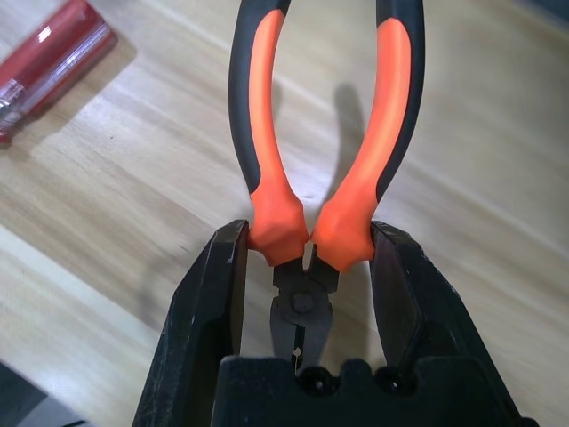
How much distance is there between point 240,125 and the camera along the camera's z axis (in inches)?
4.36

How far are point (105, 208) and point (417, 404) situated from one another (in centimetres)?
16.7

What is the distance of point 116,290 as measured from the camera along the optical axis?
6.86 inches

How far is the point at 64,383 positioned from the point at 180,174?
0.117 m

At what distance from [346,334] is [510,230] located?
0.096 m

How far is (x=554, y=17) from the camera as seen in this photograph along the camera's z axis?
0.179 m

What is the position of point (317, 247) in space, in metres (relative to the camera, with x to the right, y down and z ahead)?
(0.013, 0.012, 0.121)

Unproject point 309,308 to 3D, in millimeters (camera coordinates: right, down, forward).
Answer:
(11, 34, 126)

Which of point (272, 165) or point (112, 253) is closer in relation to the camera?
point (272, 165)

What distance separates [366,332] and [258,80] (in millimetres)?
127

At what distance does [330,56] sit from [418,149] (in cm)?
6.6

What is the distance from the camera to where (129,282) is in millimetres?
174

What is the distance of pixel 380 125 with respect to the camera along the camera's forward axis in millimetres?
107

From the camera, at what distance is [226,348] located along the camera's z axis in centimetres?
8.6

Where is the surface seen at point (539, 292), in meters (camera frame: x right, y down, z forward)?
(0.127, 0.039, 0.171)

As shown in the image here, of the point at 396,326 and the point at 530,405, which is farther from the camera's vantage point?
the point at 530,405

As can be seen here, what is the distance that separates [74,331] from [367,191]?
157 mm

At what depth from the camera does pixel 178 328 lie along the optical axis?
79 mm

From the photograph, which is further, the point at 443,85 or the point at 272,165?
the point at 443,85

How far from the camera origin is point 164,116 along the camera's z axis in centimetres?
18.2

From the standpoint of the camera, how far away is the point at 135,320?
0.173 m
